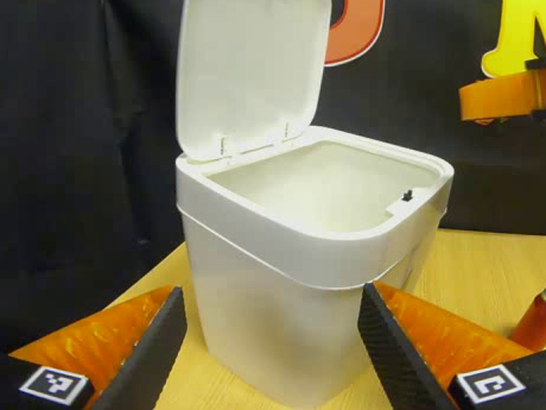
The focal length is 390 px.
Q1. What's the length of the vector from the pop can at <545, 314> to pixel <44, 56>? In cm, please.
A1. ~89.7 cm

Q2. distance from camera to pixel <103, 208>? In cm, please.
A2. ~78.2 cm

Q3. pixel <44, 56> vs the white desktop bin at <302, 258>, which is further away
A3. pixel <44, 56>

